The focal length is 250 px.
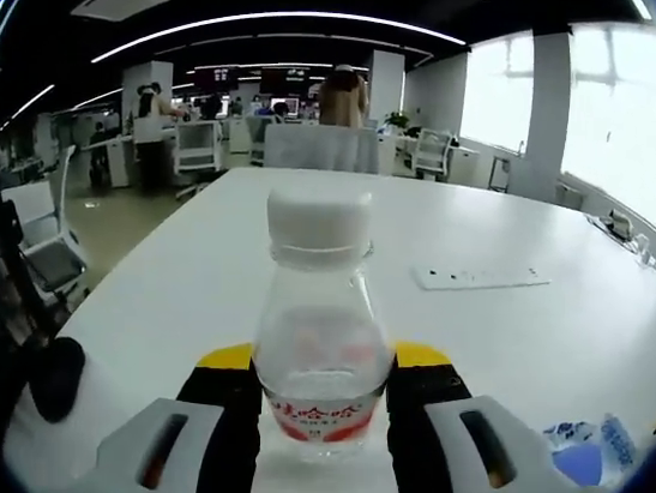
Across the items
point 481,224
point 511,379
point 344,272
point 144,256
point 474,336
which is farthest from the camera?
point 481,224

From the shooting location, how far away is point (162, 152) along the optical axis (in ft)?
8.196

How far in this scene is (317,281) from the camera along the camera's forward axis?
0.241 ft

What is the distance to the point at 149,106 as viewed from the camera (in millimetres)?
2084

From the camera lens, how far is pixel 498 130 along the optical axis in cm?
266.3

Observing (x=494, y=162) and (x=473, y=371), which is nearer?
(x=473, y=371)

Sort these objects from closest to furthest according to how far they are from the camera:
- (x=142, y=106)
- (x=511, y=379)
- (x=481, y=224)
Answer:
(x=511, y=379) < (x=481, y=224) < (x=142, y=106)

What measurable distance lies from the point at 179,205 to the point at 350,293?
2.833 m

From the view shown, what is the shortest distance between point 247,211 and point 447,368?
478 mm

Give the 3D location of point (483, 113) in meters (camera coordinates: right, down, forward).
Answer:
(2.381, -1.975, 2.911)

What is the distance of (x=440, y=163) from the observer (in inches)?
112.45

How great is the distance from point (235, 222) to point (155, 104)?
9.702 ft

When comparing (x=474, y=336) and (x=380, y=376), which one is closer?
(x=380, y=376)

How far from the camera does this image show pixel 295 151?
2.934 ft

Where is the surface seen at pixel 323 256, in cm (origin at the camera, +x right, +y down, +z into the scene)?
(-0.1, 0.3, 7.0)

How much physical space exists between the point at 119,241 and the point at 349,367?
2.433 meters

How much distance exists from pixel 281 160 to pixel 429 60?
217.67 inches

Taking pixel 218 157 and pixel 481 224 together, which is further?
pixel 218 157

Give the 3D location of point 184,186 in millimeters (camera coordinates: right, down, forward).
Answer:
(-1805, -733, 2748)

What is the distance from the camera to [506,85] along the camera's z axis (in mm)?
2285

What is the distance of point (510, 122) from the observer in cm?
239.6

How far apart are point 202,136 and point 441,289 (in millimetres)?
2614

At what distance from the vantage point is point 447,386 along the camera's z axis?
6.6 centimetres
